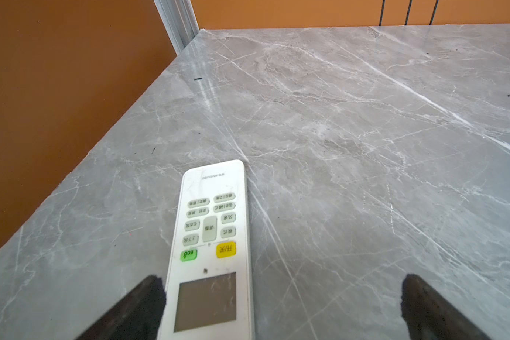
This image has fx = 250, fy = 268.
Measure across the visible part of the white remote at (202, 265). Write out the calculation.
Actual size ≈ 5.5 cm
Opposite edges: (168, 267), (251, 264)
Size in the image = √((251 − 168)² + (267 − 264)²) = 83 px
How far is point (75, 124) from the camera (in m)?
0.277
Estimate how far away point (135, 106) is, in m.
0.326
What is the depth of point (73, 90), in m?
0.276
